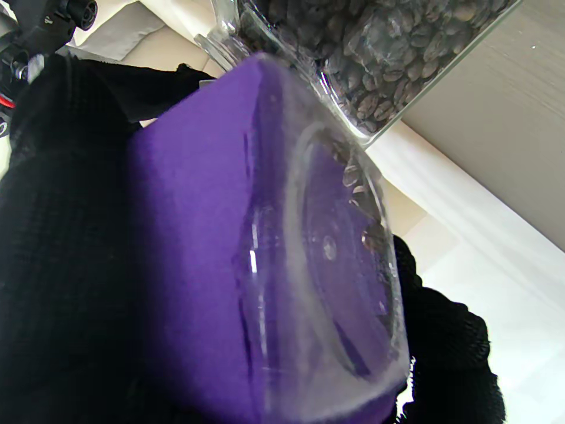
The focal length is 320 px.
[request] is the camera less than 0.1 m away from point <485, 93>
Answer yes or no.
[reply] No
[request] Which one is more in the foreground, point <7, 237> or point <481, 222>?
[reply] Looking at point <7, 237> and point <481, 222>, the camera sits closer to point <7, 237>.
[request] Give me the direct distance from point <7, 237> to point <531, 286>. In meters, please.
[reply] Between point <7, 237> and point <531, 286>, the distance is 0.458 m.
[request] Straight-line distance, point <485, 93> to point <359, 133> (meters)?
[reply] The distance separating point <485, 93> and point <359, 133> is roughly 0.188 m.
